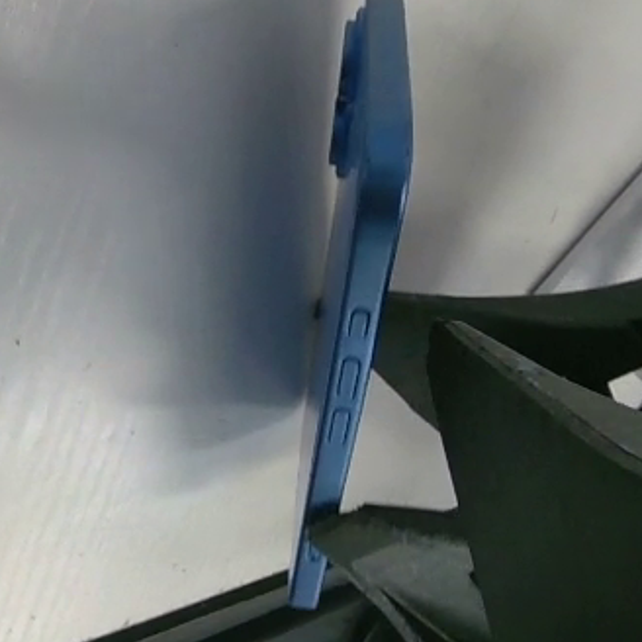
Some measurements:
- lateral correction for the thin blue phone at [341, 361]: right
